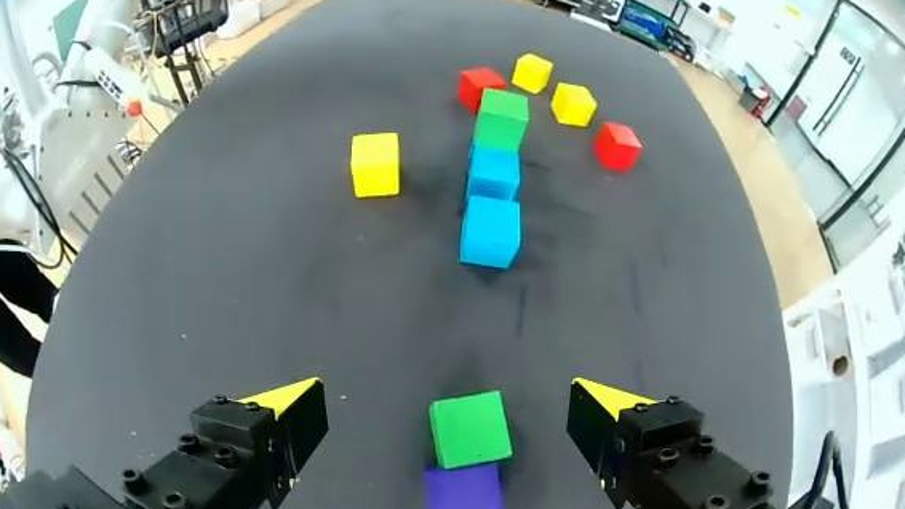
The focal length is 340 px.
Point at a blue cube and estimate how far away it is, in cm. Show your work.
Location: (490, 236)
Endpoints: (488, 265), (495, 198)
Size in the image = sqrt((495 - 488)^2 + (265 - 198)^2) = 67 px
Real size ≈ 3.9 cm
Depth = focal length * real size / size in the image = 340 * 3.9 / 67 = 19.8 cm
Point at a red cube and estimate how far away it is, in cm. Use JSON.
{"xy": [617, 148], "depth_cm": 25.2}
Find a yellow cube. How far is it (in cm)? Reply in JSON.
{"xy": [376, 149], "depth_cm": 20.2}
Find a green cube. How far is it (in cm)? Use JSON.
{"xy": [469, 424], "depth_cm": 13.2}
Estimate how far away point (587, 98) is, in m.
0.277
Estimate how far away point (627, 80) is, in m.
0.386
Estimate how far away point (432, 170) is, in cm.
24.0
